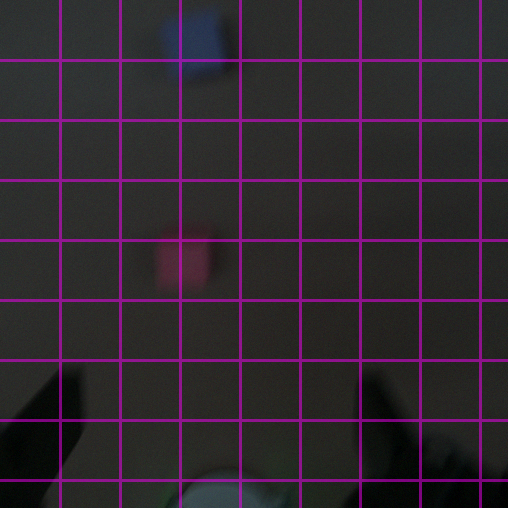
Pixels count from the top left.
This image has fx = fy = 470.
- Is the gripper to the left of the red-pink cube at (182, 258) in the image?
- no
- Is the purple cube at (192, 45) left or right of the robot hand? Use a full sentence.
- Measured against the claw, the purple cube at (192, 45) lies left.
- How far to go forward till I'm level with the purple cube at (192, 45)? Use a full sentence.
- The remaining forward travel before the fingers are even with the purple cube at (192, 45) is 35.8 centimeters.
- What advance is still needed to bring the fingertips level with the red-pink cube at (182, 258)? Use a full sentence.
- Ignoring sideways offset, the red-pink cube at (182, 258) is ahead of the fingertips along the approach axis by 40.1 centimeters.
